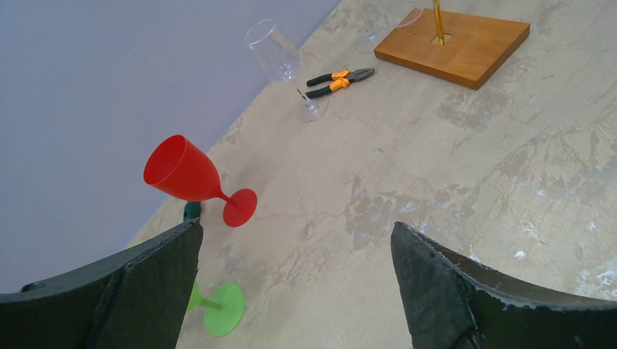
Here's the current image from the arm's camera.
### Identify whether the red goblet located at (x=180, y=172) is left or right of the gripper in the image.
That's left.

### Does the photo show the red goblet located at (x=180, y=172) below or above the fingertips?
The red goblet located at (x=180, y=172) appears above the fingertips in the photo.

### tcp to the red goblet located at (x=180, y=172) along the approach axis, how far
About 8.0 inches.

